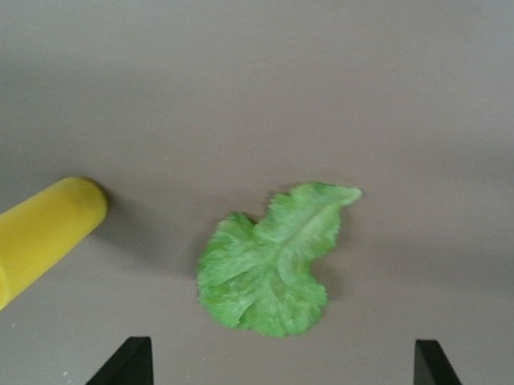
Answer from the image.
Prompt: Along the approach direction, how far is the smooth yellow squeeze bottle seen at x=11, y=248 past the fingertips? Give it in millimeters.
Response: The forward distance from the fingertips along the gripper's axis to the smooth yellow squeeze bottle seen at x=11, y=248 is 117 mm.

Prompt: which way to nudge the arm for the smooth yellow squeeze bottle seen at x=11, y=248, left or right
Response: Aligning the TCP with the smooth yellow squeeze bottle seen at x=11, y=248 requires a shift to the left.

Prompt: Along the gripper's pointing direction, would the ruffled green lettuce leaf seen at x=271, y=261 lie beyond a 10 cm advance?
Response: Yep.

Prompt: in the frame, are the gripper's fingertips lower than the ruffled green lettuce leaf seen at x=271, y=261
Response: Yep.

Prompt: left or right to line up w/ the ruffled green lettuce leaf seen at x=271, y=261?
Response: Compared with the jaws, the ruffled green lettuce leaf seen at x=271, y=261 is off to the left.

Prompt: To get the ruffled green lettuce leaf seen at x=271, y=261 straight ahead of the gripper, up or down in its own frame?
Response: To aim directly at the ruffled green lettuce leaf seen at x=271, y=261, the end effector must shift, in its own frame, down.

